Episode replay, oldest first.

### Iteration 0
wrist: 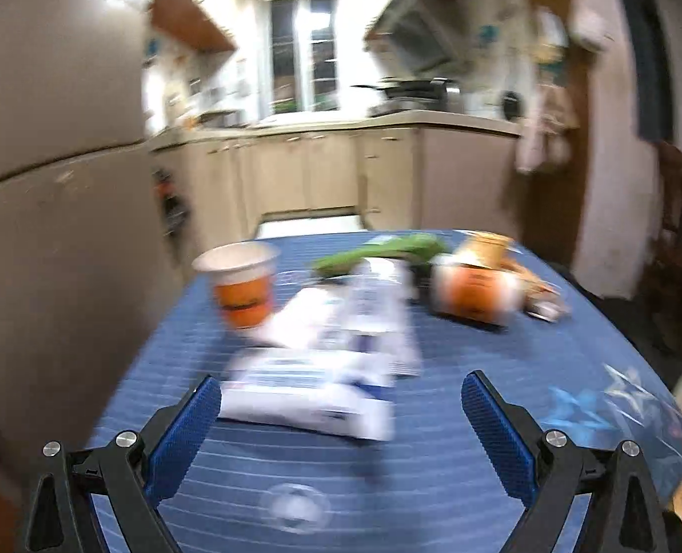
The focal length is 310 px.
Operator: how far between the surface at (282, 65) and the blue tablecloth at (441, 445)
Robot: 308.0 centimeters
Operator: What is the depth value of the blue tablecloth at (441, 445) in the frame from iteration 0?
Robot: 18.4 centimeters
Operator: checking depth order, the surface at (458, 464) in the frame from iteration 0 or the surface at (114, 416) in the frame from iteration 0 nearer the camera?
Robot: the surface at (458, 464) in the frame from iteration 0

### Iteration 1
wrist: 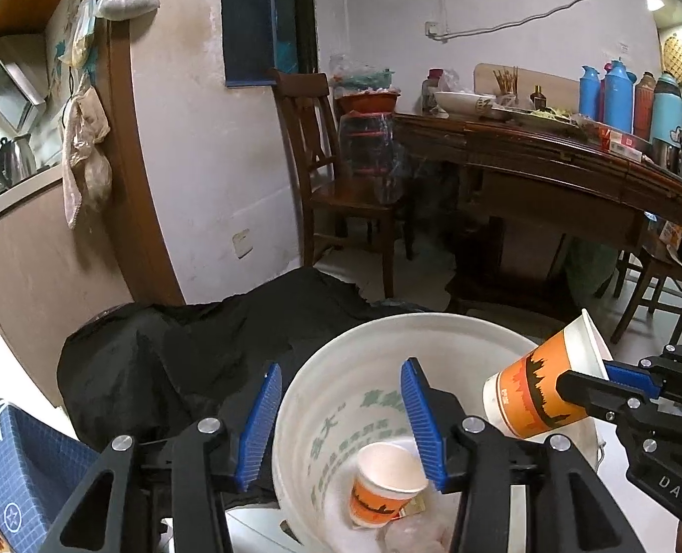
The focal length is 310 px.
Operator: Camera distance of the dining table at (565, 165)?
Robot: 37.3 centimeters
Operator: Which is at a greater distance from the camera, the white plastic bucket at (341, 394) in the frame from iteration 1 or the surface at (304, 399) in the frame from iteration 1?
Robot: the white plastic bucket at (341, 394) in the frame from iteration 1

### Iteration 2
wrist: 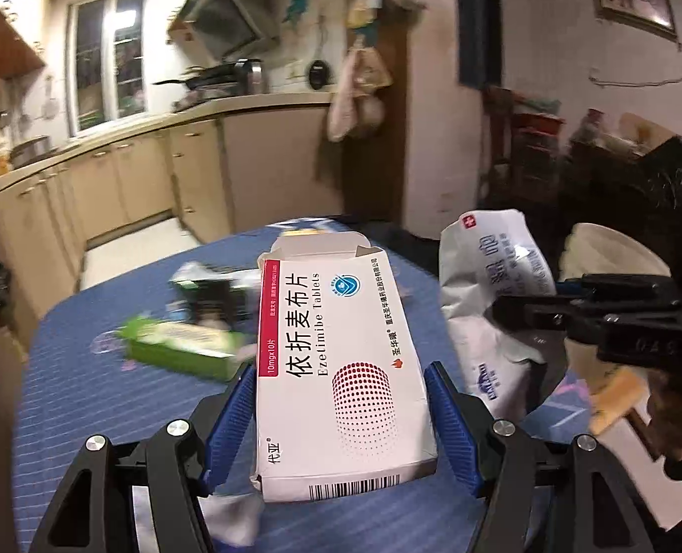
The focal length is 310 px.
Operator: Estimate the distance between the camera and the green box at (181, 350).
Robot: 26.2 centimeters
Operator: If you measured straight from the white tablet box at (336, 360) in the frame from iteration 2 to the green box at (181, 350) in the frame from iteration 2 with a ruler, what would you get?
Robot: 21.7 centimeters
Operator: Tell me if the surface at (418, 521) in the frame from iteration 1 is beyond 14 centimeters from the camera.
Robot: yes
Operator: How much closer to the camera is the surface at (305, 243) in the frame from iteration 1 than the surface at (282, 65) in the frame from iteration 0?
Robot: 98.6 centimeters
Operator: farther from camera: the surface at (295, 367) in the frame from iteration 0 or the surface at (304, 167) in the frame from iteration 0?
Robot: the surface at (304, 167) in the frame from iteration 0
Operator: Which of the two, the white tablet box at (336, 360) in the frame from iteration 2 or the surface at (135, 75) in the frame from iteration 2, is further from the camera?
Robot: the surface at (135, 75) in the frame from iteration 2
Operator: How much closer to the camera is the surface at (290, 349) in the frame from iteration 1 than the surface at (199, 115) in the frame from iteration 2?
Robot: 15.4 centimeters
